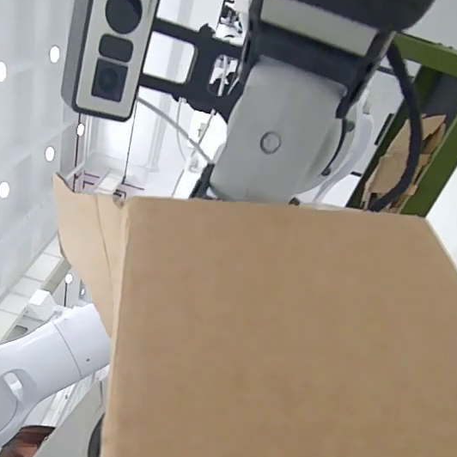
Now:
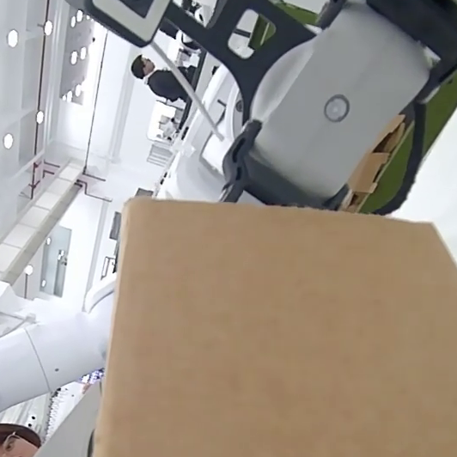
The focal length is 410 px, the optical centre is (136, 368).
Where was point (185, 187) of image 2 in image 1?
hidden
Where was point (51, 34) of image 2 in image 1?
hidden
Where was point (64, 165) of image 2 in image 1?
[104, 175]
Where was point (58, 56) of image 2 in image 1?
hidden
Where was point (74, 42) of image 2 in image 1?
hidden
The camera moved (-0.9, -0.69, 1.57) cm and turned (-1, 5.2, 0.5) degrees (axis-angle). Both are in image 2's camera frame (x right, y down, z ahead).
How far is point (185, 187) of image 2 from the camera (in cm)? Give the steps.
In image 1: hidden, so can't triangulate
Estimated depth ≈ 32.9 cm
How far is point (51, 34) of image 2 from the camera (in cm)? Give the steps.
In image 1: hidden, so can't triangulate
Estimated depth ≈ 578.7 cm
